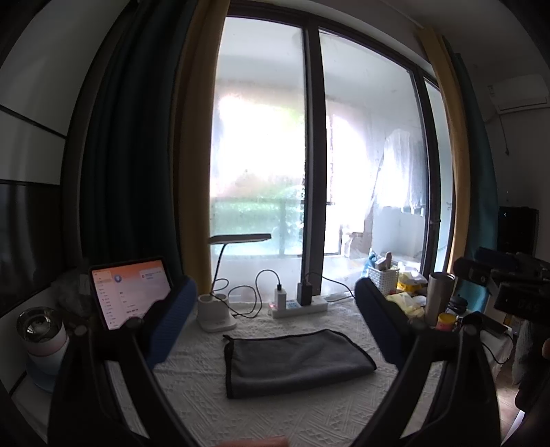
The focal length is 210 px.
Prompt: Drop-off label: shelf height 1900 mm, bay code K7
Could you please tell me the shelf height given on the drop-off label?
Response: 1900 mm

Prompt: Which one is deeper in the image, pixel (407, 190) or the white desk lamp at (216, 313)?
Response: Pixel (407, 190)

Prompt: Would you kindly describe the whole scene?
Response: A table with a pale, textured covering stands in front of tall windows framed by curtains. A cloth is spread on the table, with a lamp, a power strip with cables and a lit screen around it. Assorted containers and other items are gathered on the right, and dark gripper parts show in the foreground.

Prompt: Where along the depth axis is the power strip at (299, 305), counting from the camera (mm)?
Response: 632 millimeters

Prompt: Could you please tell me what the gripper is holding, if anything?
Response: The gripper does not appear to be holding anything.

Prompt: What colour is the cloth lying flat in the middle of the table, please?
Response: The cloth is dark grey.

